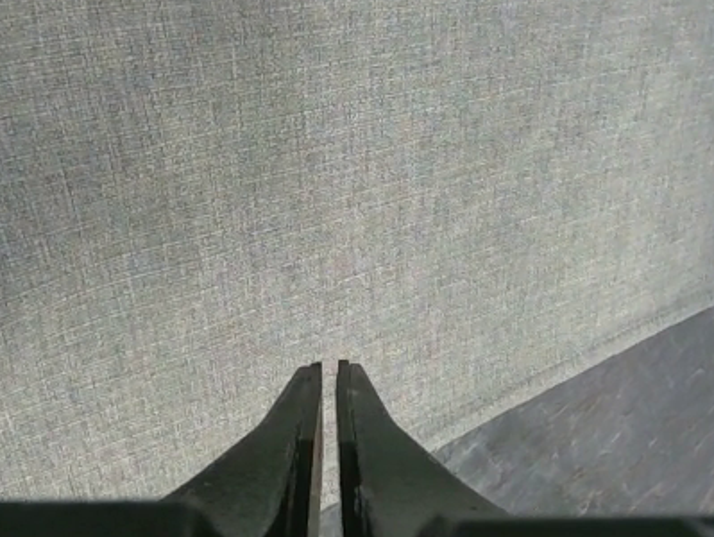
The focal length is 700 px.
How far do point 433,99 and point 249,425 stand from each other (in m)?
0.110

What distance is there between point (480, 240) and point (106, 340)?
12.5cm

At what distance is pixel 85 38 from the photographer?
147 mm

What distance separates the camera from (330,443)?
99 mm

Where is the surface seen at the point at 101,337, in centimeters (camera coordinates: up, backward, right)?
(-1.7, -17.3, -6.4)

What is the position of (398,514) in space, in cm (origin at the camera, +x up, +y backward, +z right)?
(-2.6, -7.4, 0.4)

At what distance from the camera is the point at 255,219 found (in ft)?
0.609

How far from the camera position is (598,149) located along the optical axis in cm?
25.6

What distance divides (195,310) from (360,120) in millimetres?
68

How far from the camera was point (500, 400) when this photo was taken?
0.277 metres

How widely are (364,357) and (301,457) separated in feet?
0.427

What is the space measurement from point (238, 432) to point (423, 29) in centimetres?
12.7

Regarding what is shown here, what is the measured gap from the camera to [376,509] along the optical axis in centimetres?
7.6

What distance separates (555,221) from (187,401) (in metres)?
0.145

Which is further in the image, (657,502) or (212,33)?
(657,502)

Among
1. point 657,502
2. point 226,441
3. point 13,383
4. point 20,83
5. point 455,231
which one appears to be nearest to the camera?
point 20,83

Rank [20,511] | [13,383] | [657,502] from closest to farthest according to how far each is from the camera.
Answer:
[20,511], [13,383], [657,502]

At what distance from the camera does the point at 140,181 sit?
16.4 centimetres

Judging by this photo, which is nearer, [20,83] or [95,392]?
[20,83]

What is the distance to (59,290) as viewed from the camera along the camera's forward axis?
0.534 ft

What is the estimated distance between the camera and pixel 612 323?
0.304m

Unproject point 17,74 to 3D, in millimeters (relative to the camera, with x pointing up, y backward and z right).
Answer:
(40, -142, -70)

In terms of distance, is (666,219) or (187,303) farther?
(666,219)
